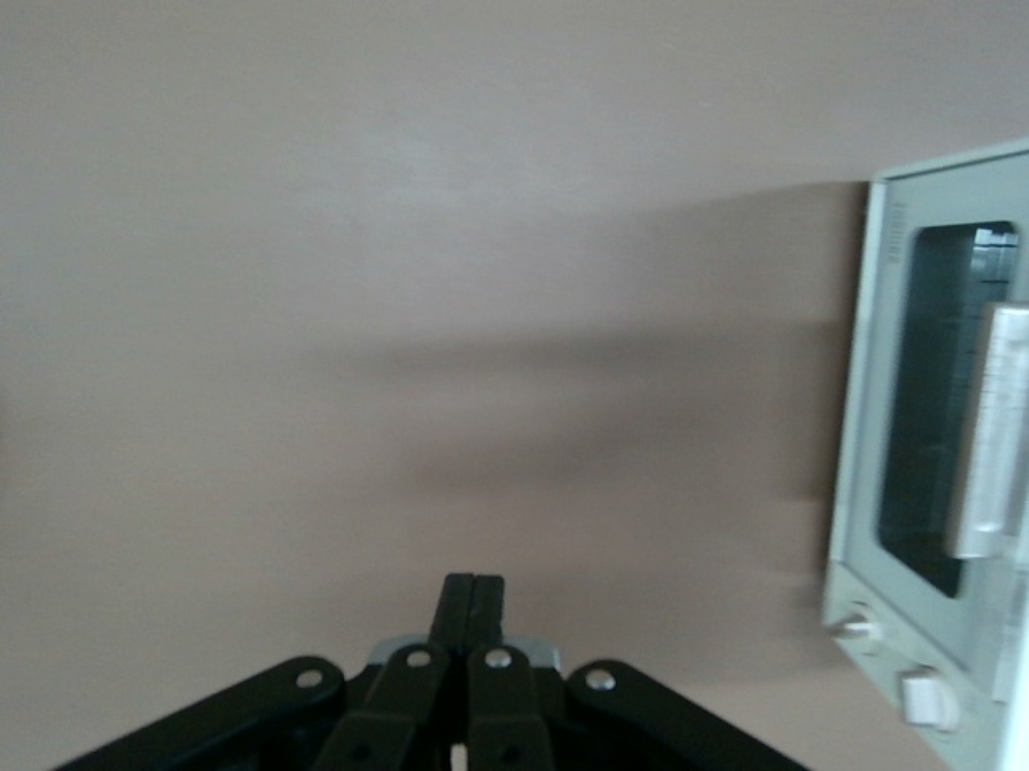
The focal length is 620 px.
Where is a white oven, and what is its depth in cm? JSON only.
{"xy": [930, 526], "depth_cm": 40.1}
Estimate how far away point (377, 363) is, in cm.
47.6
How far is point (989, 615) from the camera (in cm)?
34.1
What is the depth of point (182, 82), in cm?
42.9
